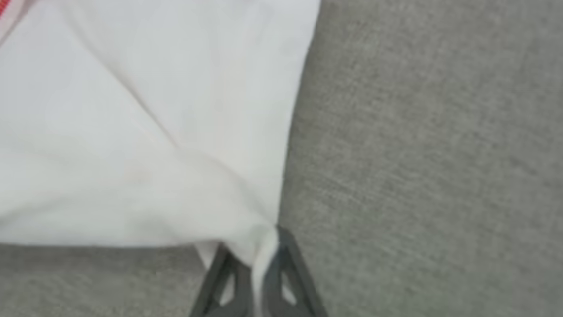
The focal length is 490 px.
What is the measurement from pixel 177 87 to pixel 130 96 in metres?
0.011

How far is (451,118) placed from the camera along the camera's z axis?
13.7 cm

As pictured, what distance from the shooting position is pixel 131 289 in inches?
4.34

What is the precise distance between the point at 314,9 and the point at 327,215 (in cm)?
5.4

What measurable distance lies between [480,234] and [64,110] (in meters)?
0.108

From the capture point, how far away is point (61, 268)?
110 mm

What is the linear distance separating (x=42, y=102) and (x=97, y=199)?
0.029 meters

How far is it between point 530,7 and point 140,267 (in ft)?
0.453

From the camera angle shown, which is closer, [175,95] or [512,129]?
[175,95]

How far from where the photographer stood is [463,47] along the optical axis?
0.146 meters

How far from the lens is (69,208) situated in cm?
10.7

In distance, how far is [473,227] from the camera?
126mm

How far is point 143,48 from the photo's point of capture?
4.80 inches

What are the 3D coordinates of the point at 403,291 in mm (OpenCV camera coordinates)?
(30, 32, 118)

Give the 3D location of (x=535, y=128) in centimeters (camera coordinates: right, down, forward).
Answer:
(7.0, -0.8, 14.0)

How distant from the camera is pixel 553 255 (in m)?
0.126

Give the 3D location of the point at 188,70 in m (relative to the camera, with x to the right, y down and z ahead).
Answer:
(-0.023, -0.021, 0.121)

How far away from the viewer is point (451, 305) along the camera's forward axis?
118mm

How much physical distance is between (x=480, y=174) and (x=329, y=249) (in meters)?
0.046
